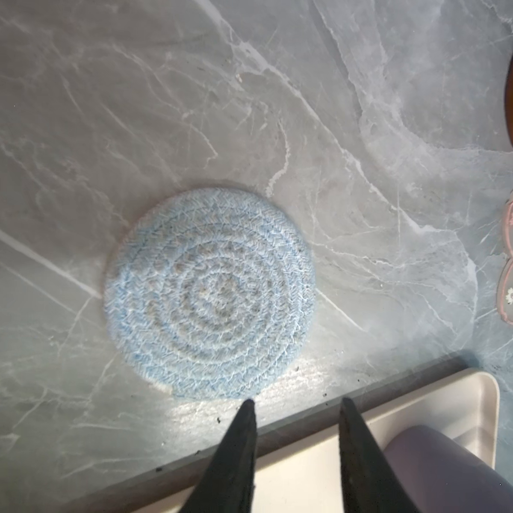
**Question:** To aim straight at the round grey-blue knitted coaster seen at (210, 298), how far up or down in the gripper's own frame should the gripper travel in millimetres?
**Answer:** Up 2 mm

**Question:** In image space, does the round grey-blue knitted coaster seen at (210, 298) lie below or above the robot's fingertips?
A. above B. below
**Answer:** A. above

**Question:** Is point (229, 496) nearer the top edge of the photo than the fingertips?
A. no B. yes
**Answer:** A. no

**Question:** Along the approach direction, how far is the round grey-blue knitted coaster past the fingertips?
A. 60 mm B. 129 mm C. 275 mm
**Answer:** A. 60 mm

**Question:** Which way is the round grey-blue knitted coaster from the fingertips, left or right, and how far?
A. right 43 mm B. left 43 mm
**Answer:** B. left 43 mm

